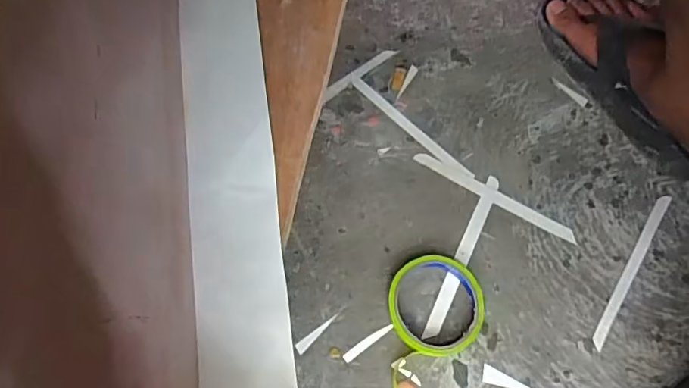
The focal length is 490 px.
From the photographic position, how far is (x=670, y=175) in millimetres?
514

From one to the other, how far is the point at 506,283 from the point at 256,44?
1.109 ft

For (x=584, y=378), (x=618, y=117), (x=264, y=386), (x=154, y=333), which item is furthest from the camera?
(x=618, y=117)

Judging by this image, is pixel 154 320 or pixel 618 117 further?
pixel 618 117

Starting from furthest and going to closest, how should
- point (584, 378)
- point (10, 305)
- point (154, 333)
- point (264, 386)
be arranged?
point (584, 378) → point (264, 386) → point (154, 333) → point (10, 305)

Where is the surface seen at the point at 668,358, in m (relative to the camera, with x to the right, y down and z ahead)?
(0.304, 0.155, 0.456)

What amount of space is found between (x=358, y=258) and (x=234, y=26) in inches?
10.73

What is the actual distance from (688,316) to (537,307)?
14.4 centimetres

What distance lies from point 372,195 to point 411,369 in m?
0.178

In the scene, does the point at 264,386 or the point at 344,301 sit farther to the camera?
the point at 344,301

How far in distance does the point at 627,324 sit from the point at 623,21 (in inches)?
12.67

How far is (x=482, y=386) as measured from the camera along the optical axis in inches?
17.63

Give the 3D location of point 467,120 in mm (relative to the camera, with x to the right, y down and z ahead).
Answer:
(139, -83, 547)

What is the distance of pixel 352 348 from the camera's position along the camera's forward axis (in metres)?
0.461

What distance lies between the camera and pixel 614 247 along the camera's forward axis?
0.494 m

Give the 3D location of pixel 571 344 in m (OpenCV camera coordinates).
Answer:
(0.216, 0.143, 0.462)

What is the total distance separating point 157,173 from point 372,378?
31.8 cm

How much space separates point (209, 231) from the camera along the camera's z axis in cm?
24.6

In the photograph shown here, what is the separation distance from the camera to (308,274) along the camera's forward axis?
48.7cm

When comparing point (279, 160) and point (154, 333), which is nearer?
point (154, 333)

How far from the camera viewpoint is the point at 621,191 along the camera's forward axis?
1.690 ft

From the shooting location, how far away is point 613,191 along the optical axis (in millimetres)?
515

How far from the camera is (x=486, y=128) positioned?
543 mm
